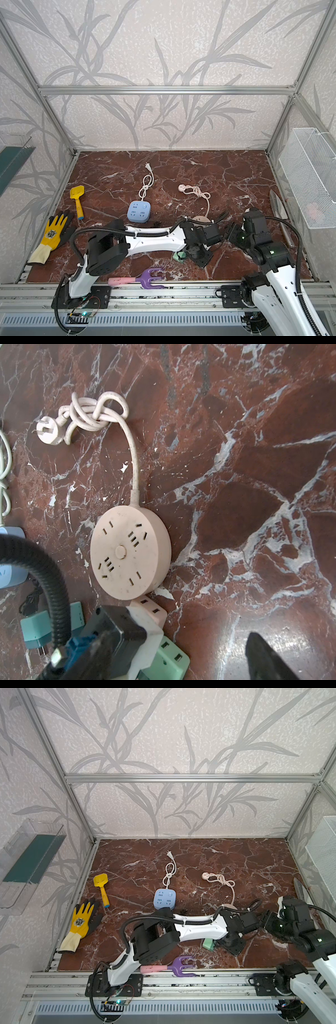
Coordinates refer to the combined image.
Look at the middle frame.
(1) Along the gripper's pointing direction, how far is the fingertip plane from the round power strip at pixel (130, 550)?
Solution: 0.130 m along the approach axis.
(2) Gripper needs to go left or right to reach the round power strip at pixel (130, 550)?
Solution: I'm going with left.
